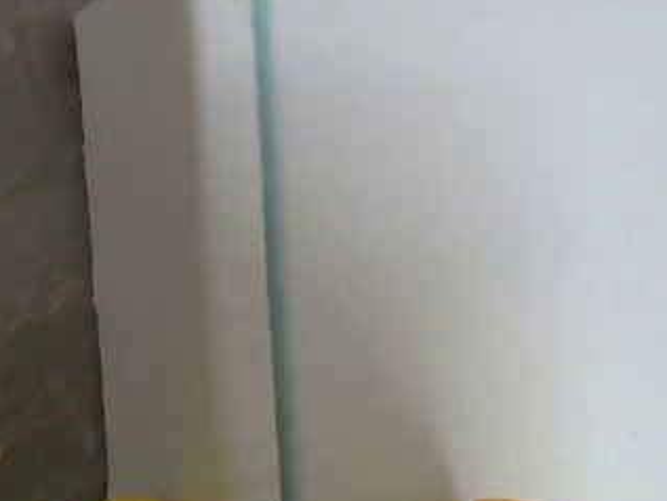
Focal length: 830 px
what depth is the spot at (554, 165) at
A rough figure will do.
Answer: 4 inches
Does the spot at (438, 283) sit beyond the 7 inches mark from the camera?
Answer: No
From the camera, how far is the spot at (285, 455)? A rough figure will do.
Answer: 3 inches
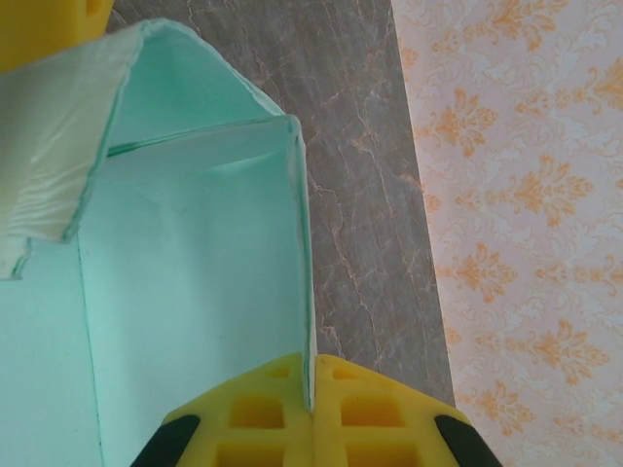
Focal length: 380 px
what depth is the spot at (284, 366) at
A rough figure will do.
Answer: 3 inches
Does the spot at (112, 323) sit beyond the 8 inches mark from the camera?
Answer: No
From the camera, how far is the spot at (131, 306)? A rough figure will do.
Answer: 5 inches
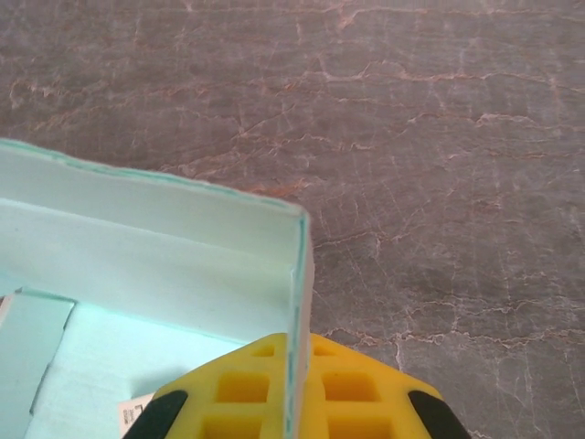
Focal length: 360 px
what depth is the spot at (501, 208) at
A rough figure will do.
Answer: 9 inches
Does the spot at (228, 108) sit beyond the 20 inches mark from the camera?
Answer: No
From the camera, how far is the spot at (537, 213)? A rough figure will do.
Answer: 9 inches
